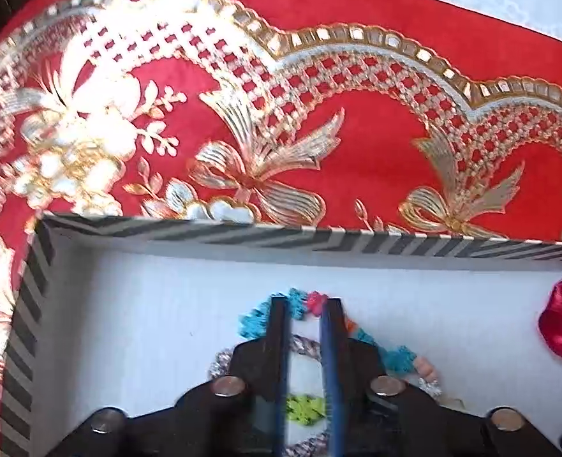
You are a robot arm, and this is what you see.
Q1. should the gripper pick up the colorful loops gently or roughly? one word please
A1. gently

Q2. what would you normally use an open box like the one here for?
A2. it's normally used for holding or storing small things.

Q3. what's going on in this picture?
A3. a dark gripper is reaching over some colorful beaded or knotted loops in a white box, which sits on a red cloth with fancy gold embroidery.

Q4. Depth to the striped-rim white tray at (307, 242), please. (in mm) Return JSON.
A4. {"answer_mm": 150}

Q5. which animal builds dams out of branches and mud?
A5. beavers build dams out of branches and mud.

